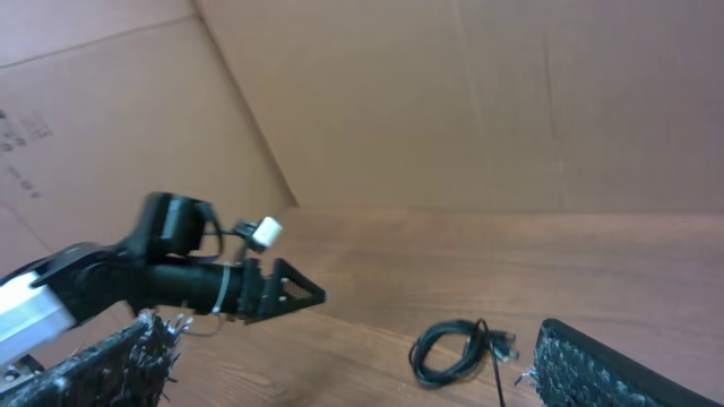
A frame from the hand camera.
Input: When you look at this photo, can you tell me which of the two, pixel <215, 352> or pixel <170, 133>, is positioned farther away from the camera that took it?
A) pixel <215, 352>
B) pixel <170, 133>
Output: B
Input: Depth of pixel <351, 344> from the viewer?
A) 69.0 centimeters
B) 40.0 centimeters
C) 119.1 centimeters
D) 205.4 centimeters
Output: A
Input: Which of pixel <545, 348> and pixel <606, 207> is the camera farther from?
A) pixel <606, 207>
B) pixel <545, 348>
Output: A
Input: In this picture, how far from the camera is pixel <570, 190>?
A) 134.0 centimeters
B) 73.8 centimeters
Output: B
Input: does pixel <588, 257> exceed 130 centimeters in distance from the camera
A) No
B) Yes
Output: A
